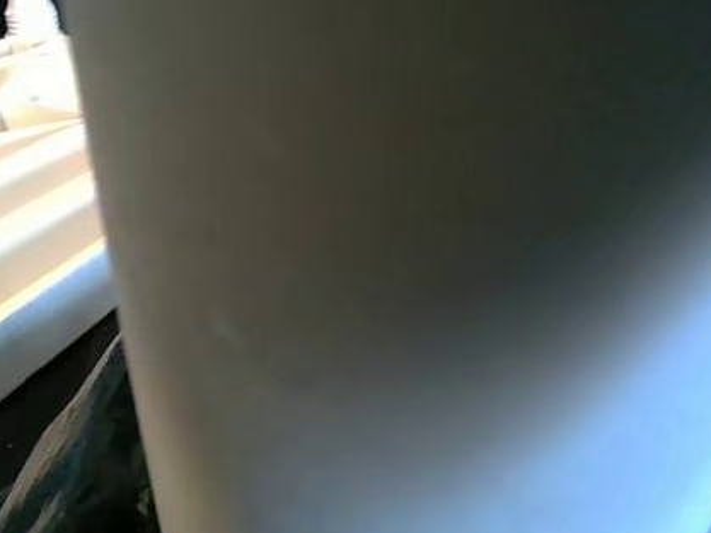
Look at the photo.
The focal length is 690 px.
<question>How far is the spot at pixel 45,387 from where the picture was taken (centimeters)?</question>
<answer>The spot at pixel 45,387 sits about 22.7 cm away.</answer>
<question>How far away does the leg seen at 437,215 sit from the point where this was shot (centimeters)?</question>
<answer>4.5 cm.</answer>
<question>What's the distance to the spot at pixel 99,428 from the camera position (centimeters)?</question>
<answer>Around 6.5 cm.</answer>
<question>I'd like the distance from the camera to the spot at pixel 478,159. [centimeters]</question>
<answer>Roughly 4.3 cm from the viewpoint.</answer>
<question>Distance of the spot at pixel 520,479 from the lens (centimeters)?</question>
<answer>Roughly 5.4 cm from the viewpoint.</answer>
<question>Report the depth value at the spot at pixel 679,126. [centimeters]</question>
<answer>4.3 cm.</answer>
